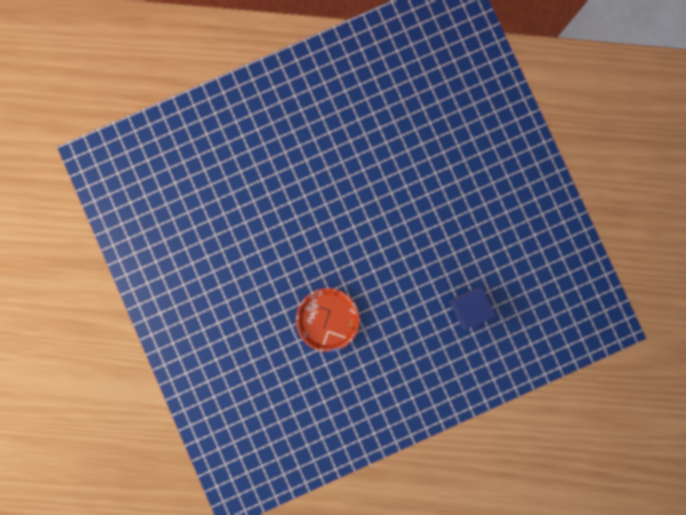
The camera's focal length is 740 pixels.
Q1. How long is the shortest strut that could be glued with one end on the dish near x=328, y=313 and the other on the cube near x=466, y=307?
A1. 8 cm

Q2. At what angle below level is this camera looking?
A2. 87°

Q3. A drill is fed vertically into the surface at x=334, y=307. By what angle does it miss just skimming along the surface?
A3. 90°

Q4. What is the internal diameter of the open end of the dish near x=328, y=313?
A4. 5 cm

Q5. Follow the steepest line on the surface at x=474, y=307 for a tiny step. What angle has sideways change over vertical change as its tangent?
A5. 90°

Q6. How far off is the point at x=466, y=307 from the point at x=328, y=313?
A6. 12 cm

